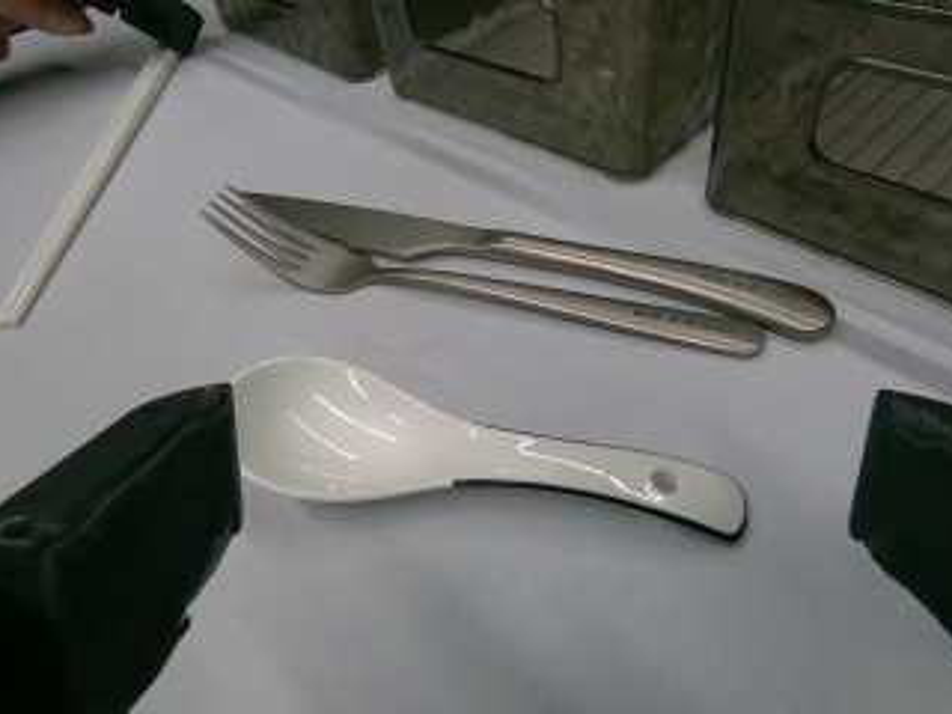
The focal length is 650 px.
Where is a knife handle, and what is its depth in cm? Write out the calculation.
Position in the image: (769, 301)
Opposite edges: (500, 234), (831, 321)
Apparent size = √((831 − 500)² + (321 − 234)²) = 342 px
Actual size ≈ 10.7 cm
Distance from the camera = focal length × actual size / apparent size = 650 × 10.7 / 342 = 20.3 cm
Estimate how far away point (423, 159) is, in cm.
27.7
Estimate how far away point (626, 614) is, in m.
0.141
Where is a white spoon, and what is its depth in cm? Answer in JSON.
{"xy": [340, 438], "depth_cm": 17.6}
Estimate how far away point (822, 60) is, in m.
0.170
